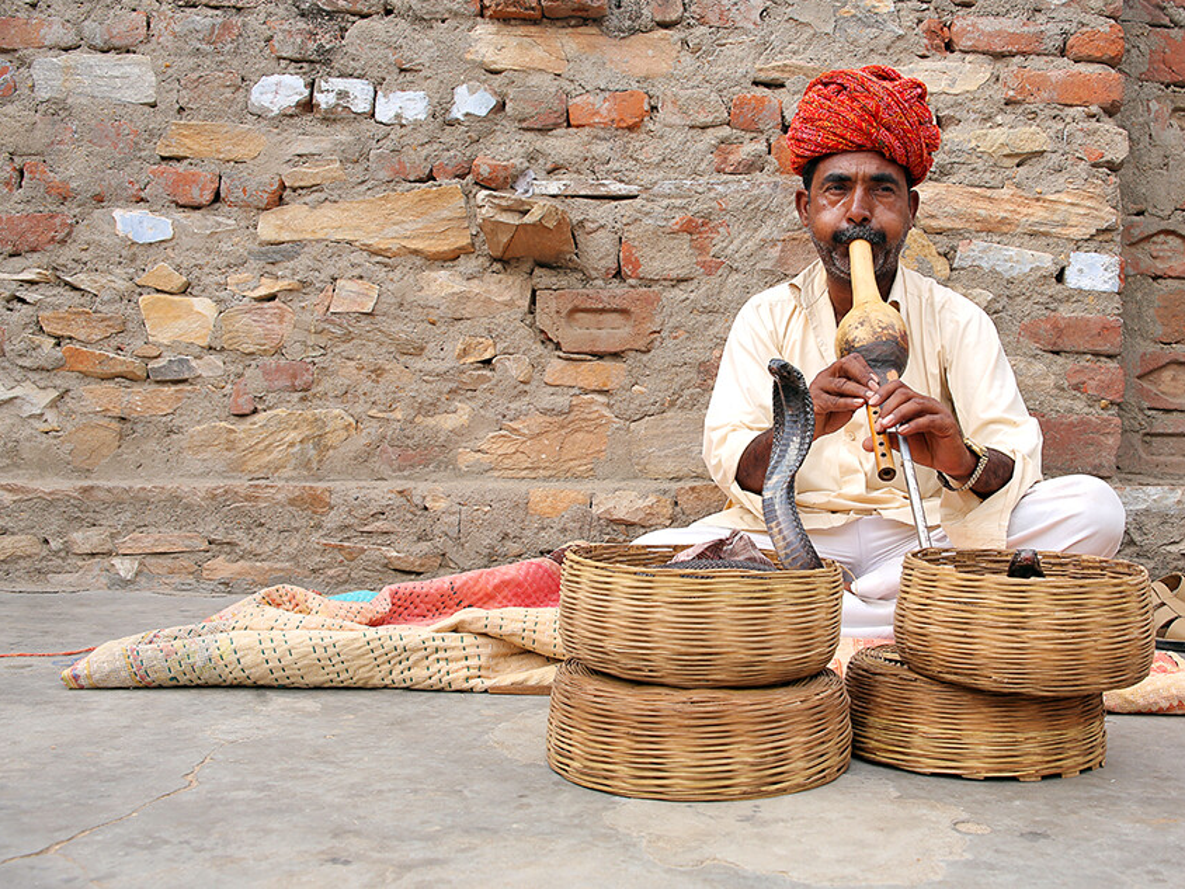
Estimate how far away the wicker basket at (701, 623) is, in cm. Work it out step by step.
Endpoints: (559, 607), (840, 632)
Actual size: about 37.4 cm
Apparent size = sqrt((840 - 559)^2 + (632 - 607)^2) = 282 px
Focal length: about 1180 px
Distance = focal length * actual size / apparent size = 1180 * 37.4 / 282 = 156.5 cm
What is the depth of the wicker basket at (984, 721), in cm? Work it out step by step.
Endpoints: (847, 693), (1105, 754)
Actual size: about 37.8 cm
Apparent size = sqrt((1105 - 847)^2 + (754 - 693)^2) = 265 px
Distance = focal length * actual size / apparent size = 1180 * 37.8 / 265 = 168.3 cm
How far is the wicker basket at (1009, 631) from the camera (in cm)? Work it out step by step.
Endpoints: (894, 618), (1153, 628)
Actual size: about 35.2 cm
Apparent size = sqrt((1153 - 894)^2 + (628 - 618)^2) = 259 px
Distance = focal length * actual size / apparent size = 1180 * 35.2 / 259 = 160.4 cm
